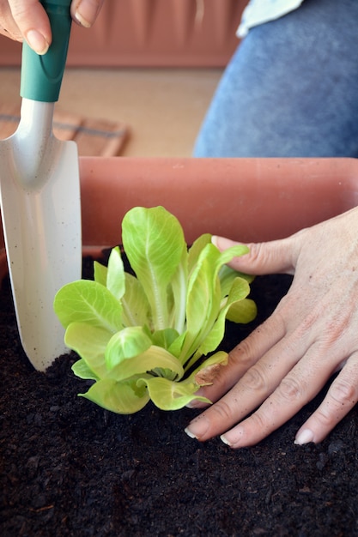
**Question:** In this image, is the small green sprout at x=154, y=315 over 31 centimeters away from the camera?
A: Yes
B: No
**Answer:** A

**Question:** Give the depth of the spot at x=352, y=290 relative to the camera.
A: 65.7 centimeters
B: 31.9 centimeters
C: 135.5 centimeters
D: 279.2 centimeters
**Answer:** A

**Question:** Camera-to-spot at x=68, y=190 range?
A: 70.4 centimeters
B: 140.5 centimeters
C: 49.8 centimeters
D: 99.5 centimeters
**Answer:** A

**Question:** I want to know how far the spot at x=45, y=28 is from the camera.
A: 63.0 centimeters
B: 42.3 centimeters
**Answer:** A

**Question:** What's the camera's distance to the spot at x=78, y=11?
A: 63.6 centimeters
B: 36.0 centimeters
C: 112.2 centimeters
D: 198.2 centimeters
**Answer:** A

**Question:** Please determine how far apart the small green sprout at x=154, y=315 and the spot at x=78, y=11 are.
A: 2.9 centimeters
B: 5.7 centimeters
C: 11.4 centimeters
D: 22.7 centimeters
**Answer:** D

